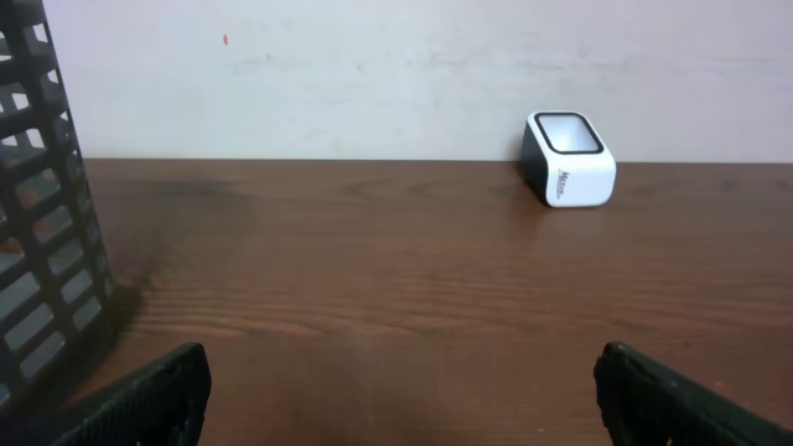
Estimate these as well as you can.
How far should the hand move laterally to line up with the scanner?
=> 20.3 centimetres to the right
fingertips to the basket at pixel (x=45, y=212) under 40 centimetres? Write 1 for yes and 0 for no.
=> 1
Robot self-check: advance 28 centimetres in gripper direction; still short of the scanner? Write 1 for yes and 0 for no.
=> 1
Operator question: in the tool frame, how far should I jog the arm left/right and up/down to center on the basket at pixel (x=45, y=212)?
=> 20.9 centimetres to the left and 2.5 centimetres down
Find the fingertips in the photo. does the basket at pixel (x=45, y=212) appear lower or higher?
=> higher
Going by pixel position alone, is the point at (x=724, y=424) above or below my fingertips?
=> below
